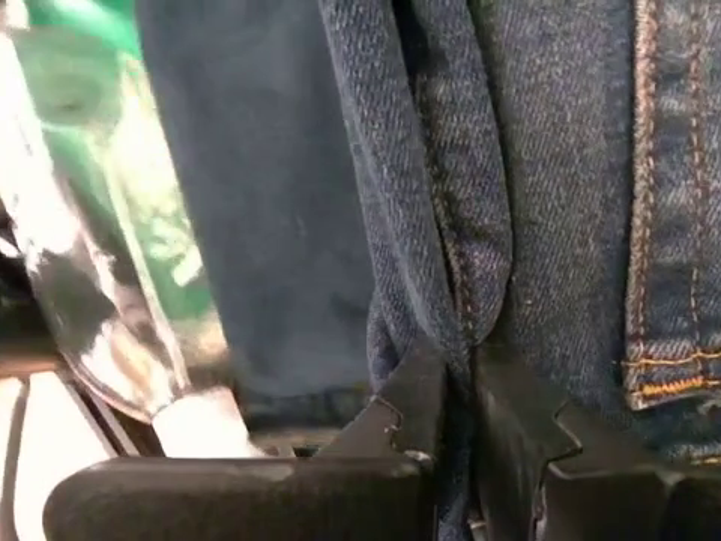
Distance from camera to pixel (x=544, y=56) minus distance to pixel (x=422, y=423): what is it? Roughly is fine. Reply in plain English.
Pixel (x=544, y=56) is more remote from the camera than pixel (x=422, y=423) by 3cm.

